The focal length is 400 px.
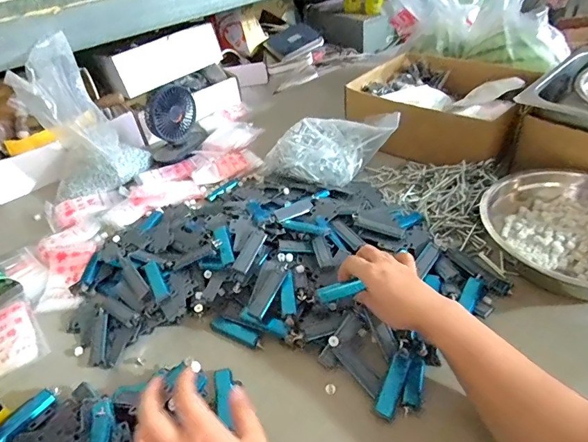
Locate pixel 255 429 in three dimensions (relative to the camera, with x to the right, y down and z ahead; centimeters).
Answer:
(-3.5, 18.9, 36.2)

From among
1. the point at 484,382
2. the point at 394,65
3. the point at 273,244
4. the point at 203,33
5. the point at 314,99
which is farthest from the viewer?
the point at 314,99

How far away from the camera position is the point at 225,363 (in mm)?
521

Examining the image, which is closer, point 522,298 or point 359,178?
point 522,298

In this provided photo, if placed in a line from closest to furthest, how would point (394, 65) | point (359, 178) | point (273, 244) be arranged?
point (273, 244) < point (359, 178) < point (394, 65)

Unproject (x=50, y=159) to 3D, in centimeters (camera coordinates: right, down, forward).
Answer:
(-54.7, -13.8, 89.4)

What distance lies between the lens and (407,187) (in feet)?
2.420

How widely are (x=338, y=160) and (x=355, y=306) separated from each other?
31.8 centimetres

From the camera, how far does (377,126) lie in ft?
2.542

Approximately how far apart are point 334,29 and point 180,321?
144.3cm

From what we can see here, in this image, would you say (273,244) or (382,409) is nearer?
(382,409)

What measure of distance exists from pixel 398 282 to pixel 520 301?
8.12 inches

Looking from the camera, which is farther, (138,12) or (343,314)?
(138,12)

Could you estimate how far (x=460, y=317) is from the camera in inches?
16.72

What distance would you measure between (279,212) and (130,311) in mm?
267

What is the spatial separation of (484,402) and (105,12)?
0.948 metres

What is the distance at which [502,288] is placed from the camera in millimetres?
555

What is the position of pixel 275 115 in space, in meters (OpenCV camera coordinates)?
(-0.061, -0.341, 1.294)

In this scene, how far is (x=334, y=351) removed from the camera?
19.15 inches

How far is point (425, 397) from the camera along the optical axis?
45.4 centimetres

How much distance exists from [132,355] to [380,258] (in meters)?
0.358

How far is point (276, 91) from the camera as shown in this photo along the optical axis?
1.262 meters

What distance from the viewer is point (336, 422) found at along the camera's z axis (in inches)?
17.89
